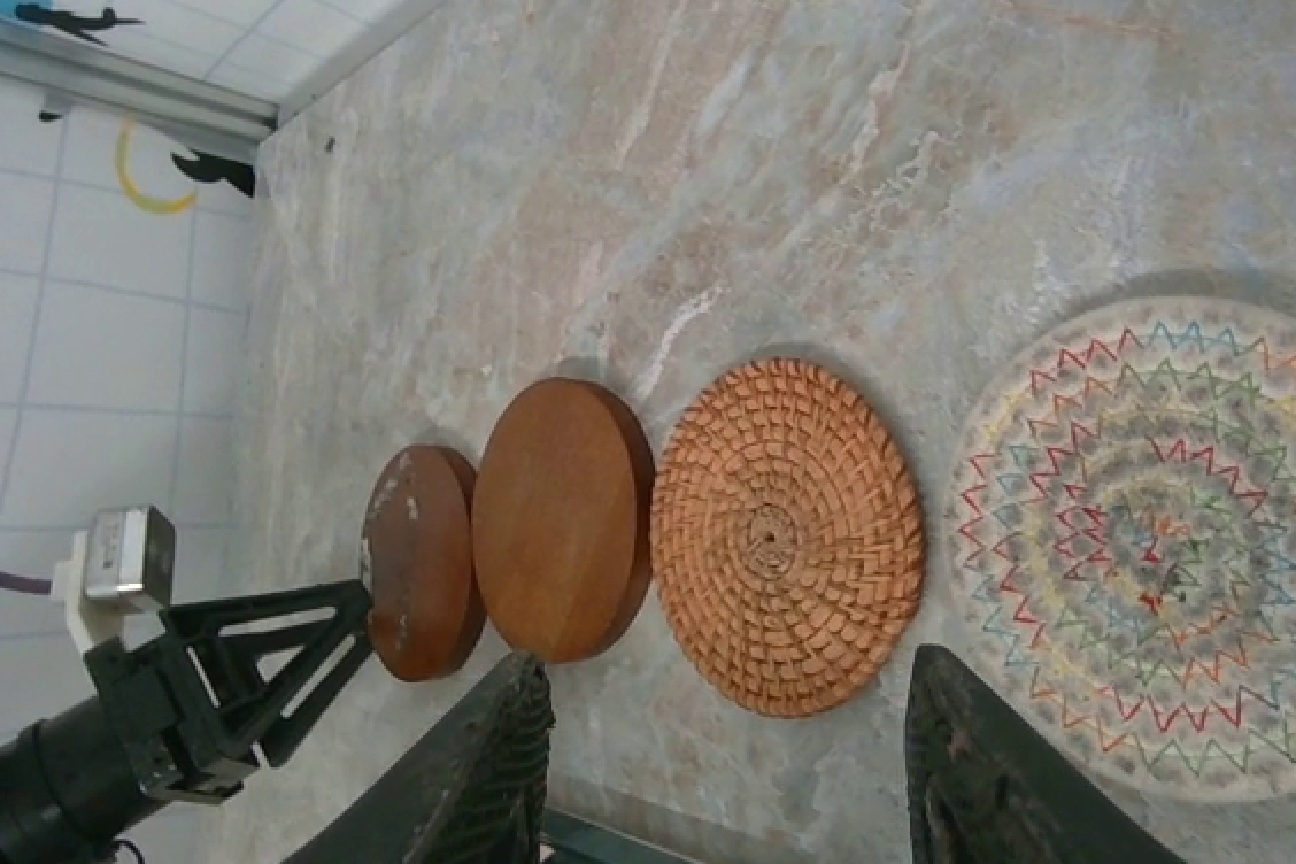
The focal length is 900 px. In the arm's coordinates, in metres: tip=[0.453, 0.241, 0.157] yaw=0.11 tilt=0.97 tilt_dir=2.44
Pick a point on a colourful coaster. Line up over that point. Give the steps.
Colourful coaster: at (1193, 541)
Spot straight below the gripper: (1188, 617)
Gap right in the image ≈ 0.002 m
Gap up in the image ≈ 0.016 m
Image right, in the arm's axes = (cos(yaw), sin(yaw)) = (cos(0.11), sin(0.11)) = (0.994, 0.110)
Image up, in the arm's axes = (-sin(yaw), cos(yaw)) = (-0.110, 0.994)
Move = gap right · image right + gap up · image up = 0.002 · (0.994, 0.110) + 0.016 · (-0.110, 0.994) = (0.000, 0.016) m
Goal = tip + move = (0.453, 0.241) + (0.000, 0.016) = (0.453, 0.257) m
Length of the move = √(0.000² + 0.016²) = 0.016 m
Lined up already (within 0.02 m)? 0.016 < 0.02, so yes
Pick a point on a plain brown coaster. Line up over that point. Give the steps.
Plain brown coaster: at (561, 518)
Spot straight below the gripper: (1188, 617)
Gap right in the image ≈ -0.219 m
Gap up in the image ≈ 0.026 m
Image right, in the arm's axes = (cos(yaw), sin(yaw)) = (cos(0.11), sin(0.11)) = (0.994, 0.110)
Image up, in the arm's axes = (-sin(yaw), cos(yaw)) = (-0.110, 0.994)
Move = gap right · image right + gap up · image up = -0.219 · (0.994, 0.110) + 0.026 · (-0.110, 0.994) = (-0.221, 0.002) m
Goal = tip + move = (0.453, 0.241) + (-0.221, 0.002) = (0.232, 0.243) m
Length of the move = √((-0.221)² + 0.002²) = 0.221 m
Lined up already (within 0.02 m)? 0.221 ≥ 0.02, so no
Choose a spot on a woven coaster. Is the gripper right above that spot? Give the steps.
Woven coaster: at (787, 534)
Spot straight below the gripper: (1188, 617)
Gap right in the image ≈ -0.113 m
Gap up in the image ≈ 0.019 m
Image right, in the arm's axes = (cos(yaw), sin(yaw)) = (cos(0.11), sin(0.11)) = (0.994, 0.110)
Image up, in the arm's axes = (-sin(yaw), cos(yaw)) = (-0.110, 0.994)
Move = gap right · image right + gap up · image up = -0.113 · (0.994, 0.110) + 0.019 · (-0.110, 0.994) = (-0.114, 0.006) m
Goal = tip + move = (0.453, 0.241) + (-0.114, 0.006) = (0.339, 0.247) m
Length of the move = √((-0.114)² + 0.006²) = 0.114 m
Lined up (within 0.02 m)? 0.114 ≥ 0.02, so no
